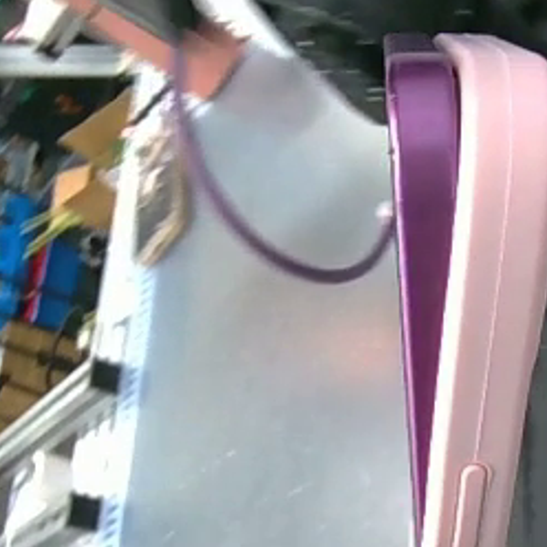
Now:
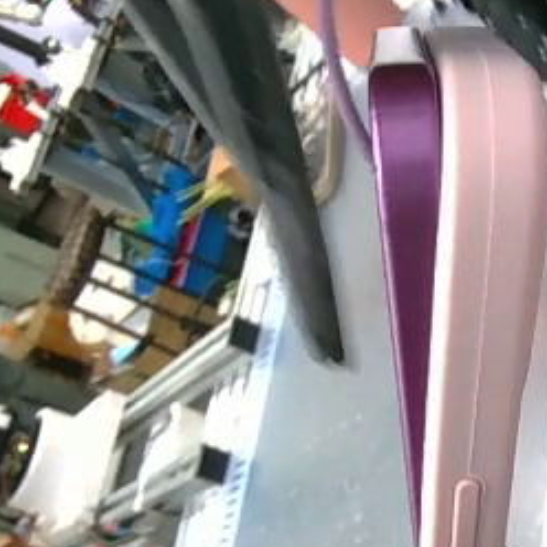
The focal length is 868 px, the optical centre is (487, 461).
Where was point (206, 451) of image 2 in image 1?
[75, 498]
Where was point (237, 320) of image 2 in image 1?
[96, 362]
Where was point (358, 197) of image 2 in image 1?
[212, 232]
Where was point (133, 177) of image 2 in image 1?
out of view
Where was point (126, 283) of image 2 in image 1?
out of view
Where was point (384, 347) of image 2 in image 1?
[250, 381]
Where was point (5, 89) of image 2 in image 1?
out of view
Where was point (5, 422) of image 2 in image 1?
out of view
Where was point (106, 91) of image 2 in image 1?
out of view
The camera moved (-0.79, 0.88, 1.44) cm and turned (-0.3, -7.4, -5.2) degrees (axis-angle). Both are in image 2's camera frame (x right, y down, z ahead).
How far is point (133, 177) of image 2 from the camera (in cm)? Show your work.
Same point in image 1: out of view, so can't triangulate
Depth by eye ≈ 331.1 cm
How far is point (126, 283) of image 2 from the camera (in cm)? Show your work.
Same point in image 1: out of view, so can't triangulate
Depth by eye ≈ 304.7 cm
